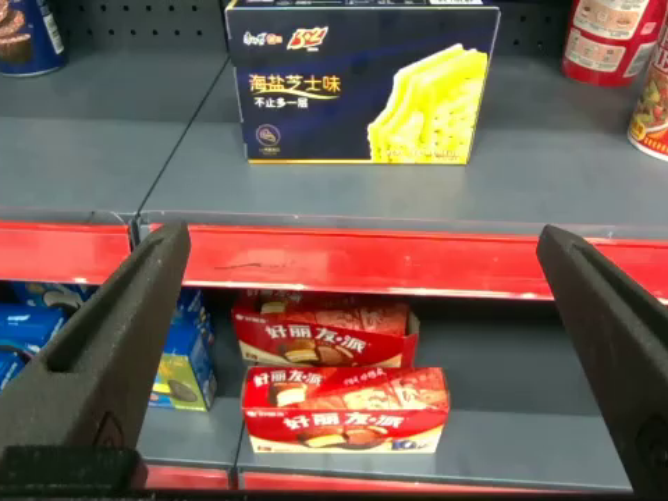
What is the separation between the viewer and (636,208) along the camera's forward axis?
0.303 m

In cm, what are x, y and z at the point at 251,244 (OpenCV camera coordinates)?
(-5.3, -0.5, 30.1)

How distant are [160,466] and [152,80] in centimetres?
47.6

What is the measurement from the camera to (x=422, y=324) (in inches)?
28.34

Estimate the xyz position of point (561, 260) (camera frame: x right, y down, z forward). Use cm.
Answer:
(5.7, 0.2, 11.3)

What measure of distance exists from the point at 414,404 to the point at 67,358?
50.1cm

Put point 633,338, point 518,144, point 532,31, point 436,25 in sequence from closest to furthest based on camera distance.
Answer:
1. point 633,338
2. point 436,25
3. point 518,144
4. point 532,31

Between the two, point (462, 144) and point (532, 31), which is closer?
point (462, 144)

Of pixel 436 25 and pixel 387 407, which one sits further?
pixel 387 407

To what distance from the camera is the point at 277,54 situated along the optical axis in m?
0.299

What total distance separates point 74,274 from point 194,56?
298 mm

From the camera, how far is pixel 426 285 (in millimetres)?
301

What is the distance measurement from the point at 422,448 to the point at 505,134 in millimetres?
406

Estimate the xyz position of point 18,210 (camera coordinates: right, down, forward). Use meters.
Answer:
(-0.212, -0.027, 0.310)

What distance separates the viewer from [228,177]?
13.24 inches

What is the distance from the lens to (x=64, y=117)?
403 millimetres

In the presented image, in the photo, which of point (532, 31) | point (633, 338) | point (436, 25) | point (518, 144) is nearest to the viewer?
point (633, 338)

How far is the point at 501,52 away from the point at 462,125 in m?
0.249

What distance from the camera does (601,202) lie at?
310mm

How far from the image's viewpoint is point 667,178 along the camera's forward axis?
1.073 feet

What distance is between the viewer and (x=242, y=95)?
1.042 ft

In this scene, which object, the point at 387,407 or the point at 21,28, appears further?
the point at 387,407

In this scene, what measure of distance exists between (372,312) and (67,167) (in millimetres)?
382
